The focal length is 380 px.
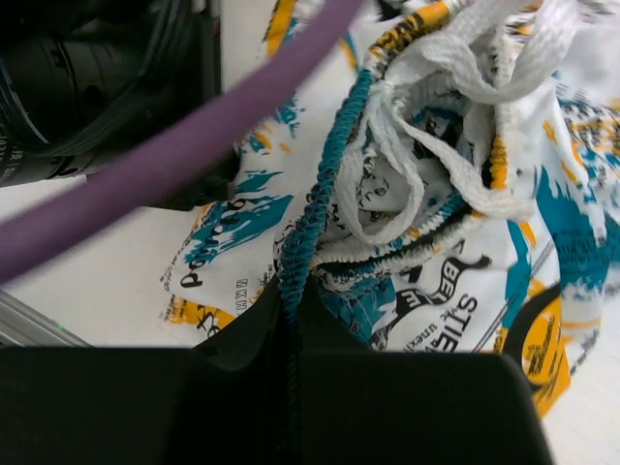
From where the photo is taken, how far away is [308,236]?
0.12 metres

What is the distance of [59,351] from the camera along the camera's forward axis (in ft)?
0.11

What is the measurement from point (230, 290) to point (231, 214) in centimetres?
5.3

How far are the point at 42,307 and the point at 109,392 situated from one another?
14.81 inches

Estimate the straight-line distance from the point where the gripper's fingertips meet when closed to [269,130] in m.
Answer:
0.14

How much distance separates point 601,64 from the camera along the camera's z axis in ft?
0.67

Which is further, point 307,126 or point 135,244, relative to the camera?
point 135,244

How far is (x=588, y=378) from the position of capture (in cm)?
26.3

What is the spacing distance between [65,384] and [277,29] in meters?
0.26

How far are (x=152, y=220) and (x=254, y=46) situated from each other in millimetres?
148

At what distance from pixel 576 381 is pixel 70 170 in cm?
32.7

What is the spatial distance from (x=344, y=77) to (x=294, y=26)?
4.8 cm

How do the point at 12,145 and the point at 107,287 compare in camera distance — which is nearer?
the point at 12,145

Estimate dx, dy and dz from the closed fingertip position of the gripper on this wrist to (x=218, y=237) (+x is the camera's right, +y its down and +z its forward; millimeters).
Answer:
(-57, -17, 111)

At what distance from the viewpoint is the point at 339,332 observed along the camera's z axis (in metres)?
0.09

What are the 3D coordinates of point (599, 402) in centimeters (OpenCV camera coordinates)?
(20.5, 11.6, 26.6)

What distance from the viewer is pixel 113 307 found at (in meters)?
0.32

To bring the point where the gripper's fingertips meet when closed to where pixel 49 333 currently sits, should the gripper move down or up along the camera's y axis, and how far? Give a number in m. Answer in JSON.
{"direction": "down", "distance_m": 0.069}

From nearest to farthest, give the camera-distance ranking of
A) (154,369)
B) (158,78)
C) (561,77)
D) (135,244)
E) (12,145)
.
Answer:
(154,369) < (12,145) < (158,78) < (561,77) < (135,244)

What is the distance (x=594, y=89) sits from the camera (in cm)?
20.6

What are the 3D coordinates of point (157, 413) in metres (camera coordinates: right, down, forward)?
(-0.012, 0.014, 0.030)

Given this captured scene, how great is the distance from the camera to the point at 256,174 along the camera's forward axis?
25.1 centimetres

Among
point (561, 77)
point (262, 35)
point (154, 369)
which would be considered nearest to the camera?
point (154, 369)

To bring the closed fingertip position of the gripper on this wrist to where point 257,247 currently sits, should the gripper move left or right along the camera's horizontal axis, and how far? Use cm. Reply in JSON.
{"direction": "left", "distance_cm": 2.9}

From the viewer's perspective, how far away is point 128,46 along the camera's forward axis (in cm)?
12.9

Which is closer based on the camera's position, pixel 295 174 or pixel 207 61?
pixel 207 61

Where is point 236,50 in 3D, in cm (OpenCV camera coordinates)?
(-4.9, -12.5, 25.1)
